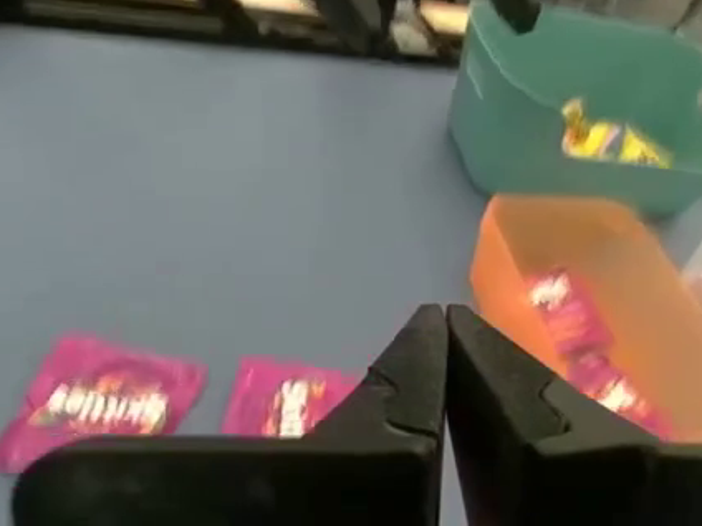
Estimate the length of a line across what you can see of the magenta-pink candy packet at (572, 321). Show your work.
Real size ≈ 6.5 cm
Opposite edges: (546, 273), (588, 350)
Apparent size = √((588 − 546)² + (350 − 273)²) = 88 px
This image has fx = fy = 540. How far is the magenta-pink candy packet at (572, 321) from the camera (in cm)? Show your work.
Distance from the camera = focal length × real size / apparent size = 540 × 6.5 / 88 = 39.9 cm
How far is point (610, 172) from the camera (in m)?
0.447
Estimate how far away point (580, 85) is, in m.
0.583
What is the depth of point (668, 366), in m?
0.367
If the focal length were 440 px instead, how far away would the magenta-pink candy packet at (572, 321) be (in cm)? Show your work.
Distance from the camera = focal length × real size / apparent size = 440 × 6.5 / 88 = 32.5 cm
